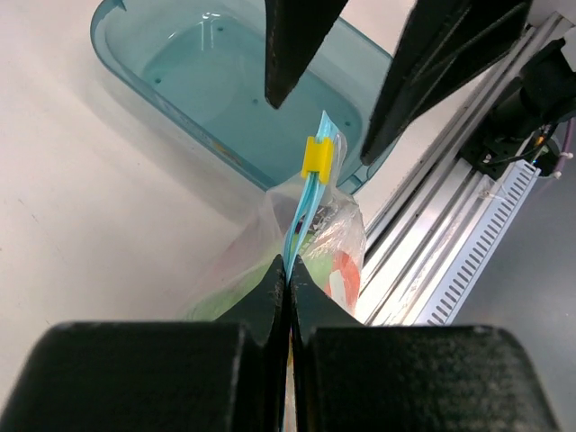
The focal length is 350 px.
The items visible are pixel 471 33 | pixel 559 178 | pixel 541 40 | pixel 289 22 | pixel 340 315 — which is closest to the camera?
pixel 340 315

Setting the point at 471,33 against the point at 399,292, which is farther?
the point at 399,292

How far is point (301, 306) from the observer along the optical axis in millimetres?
91

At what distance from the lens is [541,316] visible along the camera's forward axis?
1.490ft

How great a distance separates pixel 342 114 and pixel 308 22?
0.34 m

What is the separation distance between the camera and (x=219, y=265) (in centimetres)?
40.5

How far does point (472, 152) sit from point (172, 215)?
0.43 meters

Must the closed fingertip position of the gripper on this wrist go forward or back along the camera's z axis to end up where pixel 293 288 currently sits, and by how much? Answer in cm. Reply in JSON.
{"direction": "back", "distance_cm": 4.4}

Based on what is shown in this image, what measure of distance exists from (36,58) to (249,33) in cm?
29.0

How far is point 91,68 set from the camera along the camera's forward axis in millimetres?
468

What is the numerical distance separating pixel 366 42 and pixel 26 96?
1.448 ft

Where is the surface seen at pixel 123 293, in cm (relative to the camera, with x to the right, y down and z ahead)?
(-18.8, 8.4, 39.3)

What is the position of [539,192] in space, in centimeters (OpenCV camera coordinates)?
(36.8, -4.0, 51.5)

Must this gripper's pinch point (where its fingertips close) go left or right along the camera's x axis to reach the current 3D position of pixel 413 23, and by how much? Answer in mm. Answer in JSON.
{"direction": "right", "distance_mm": 49}

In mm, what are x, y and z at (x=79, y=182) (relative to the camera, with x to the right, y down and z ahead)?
(-256, -44, 422)

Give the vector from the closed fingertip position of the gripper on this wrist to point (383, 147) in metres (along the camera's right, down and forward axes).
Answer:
(0.047, -0.053, 0.023)

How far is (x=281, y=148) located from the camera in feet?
1.57

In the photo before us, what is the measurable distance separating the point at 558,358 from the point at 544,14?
2.028 feet

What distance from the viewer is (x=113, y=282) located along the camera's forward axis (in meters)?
0.40

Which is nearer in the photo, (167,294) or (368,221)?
(167,294)

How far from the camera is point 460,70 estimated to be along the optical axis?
0.528ft

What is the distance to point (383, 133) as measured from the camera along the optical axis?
0.17 m

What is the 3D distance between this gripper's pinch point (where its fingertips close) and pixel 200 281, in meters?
0.28

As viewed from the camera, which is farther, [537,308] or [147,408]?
[537,308]

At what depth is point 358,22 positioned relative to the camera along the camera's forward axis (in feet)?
1.86

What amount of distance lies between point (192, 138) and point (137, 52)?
6.24 inches

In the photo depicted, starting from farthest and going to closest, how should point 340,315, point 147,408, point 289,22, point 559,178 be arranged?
point 559,178
point 289,22
point 340,315
point 147,408
